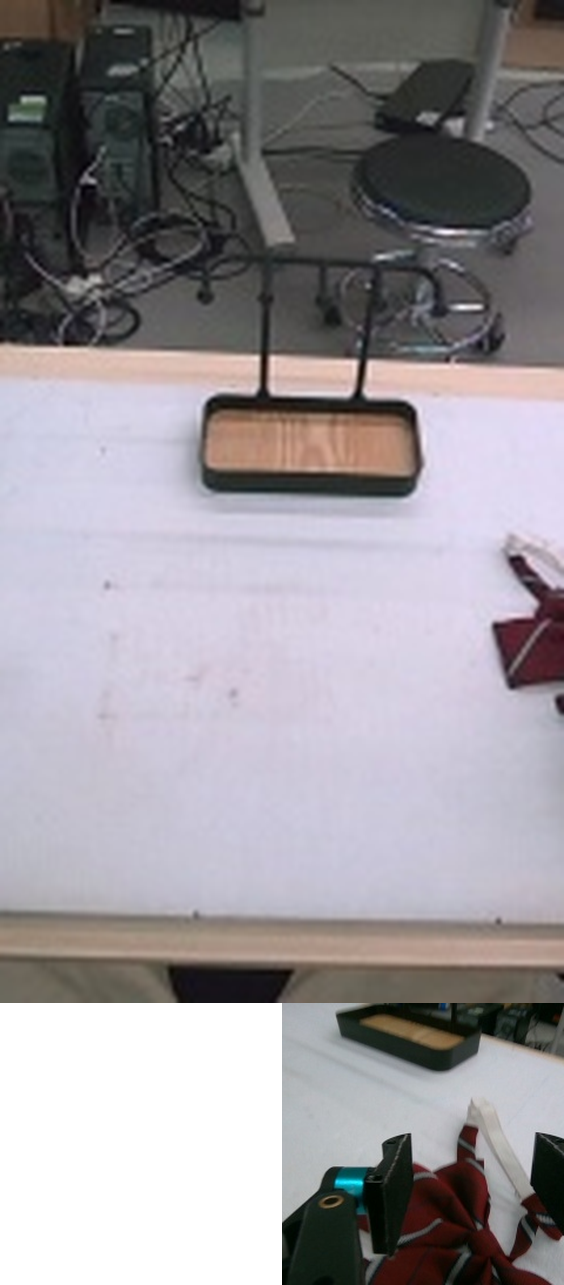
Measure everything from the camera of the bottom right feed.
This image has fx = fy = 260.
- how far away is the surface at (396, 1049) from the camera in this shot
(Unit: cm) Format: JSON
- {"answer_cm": 32.6}
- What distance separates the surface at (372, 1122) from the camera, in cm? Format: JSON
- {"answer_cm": 23.4}
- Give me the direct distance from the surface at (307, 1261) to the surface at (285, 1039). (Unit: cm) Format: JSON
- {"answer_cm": 41.7}
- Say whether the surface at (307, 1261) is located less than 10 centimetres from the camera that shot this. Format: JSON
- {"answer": true}
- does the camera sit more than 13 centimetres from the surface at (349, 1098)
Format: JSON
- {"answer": true}
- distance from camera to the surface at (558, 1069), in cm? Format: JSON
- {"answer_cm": 31.2}
